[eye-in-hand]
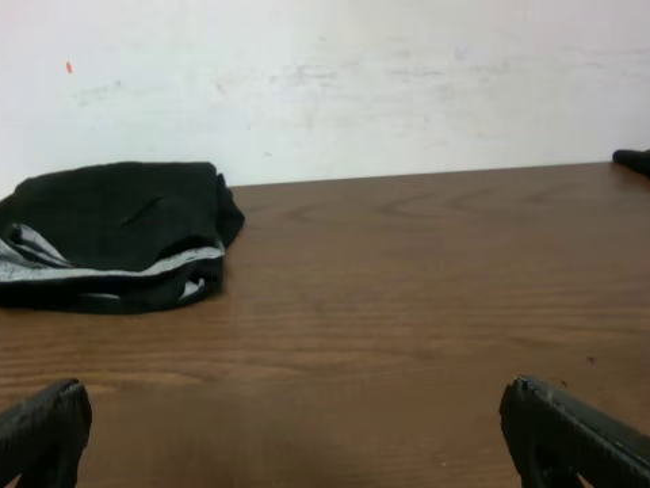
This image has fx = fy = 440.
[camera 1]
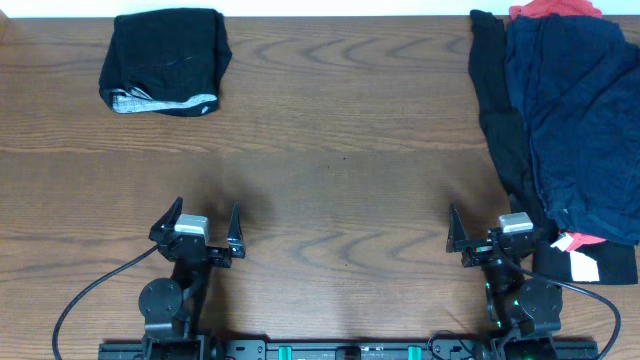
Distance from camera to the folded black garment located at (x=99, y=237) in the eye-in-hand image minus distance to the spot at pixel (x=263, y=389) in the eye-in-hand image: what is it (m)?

Approx. 0.099m.

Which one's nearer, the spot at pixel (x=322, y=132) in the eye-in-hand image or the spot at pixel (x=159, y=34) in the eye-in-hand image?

The spot at pixel (x=159, y=34) in the eye-in-hand image.

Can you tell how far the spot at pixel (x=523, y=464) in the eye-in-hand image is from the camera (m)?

Approx. 0.090m.

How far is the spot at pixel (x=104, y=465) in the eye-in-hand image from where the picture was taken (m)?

Approx. 0.254m.

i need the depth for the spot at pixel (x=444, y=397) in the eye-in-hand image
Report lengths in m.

Approx. 0.305m.

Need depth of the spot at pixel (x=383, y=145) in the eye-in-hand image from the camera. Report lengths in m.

Approx. 0.619m.

